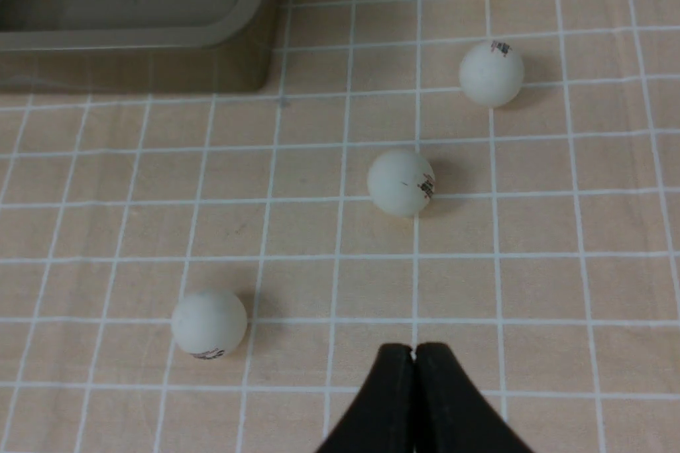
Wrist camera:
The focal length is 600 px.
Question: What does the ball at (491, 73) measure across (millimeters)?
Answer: Approx. 39 mm

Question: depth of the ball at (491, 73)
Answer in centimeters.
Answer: Approx. 35.7 cm

